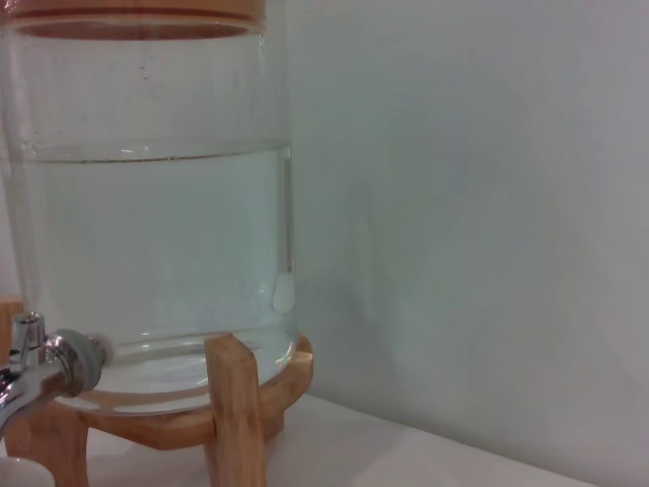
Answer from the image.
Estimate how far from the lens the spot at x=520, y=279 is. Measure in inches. The depth is 16.2 in.
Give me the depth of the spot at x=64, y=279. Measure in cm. Its depth is about 31.0 cm.
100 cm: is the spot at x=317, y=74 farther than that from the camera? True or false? false
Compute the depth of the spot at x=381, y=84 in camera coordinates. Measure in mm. Somewhere near 433 mm.
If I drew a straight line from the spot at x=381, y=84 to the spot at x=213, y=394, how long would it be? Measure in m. Around 0.248 m.
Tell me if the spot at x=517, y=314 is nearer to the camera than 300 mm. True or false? false
